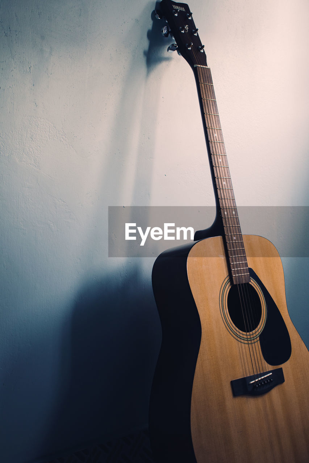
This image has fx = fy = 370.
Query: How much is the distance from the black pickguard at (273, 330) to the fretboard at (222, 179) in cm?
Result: 31.4
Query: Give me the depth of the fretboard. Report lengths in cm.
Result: 75.1
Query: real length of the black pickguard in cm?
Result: 19.1
